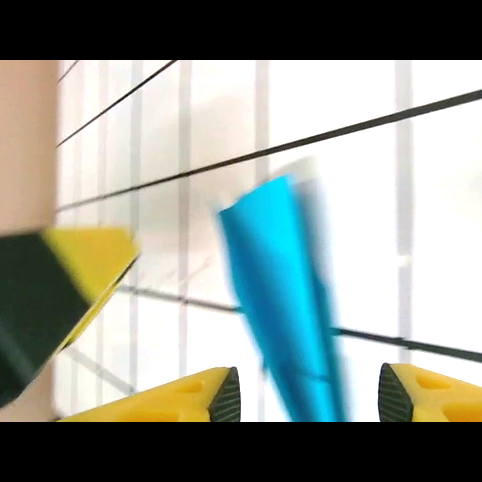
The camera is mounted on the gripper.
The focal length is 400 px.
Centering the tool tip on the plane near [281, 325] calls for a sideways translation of 1.3 centimeters left.
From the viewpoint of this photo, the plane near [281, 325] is 21.6 centimeters away.
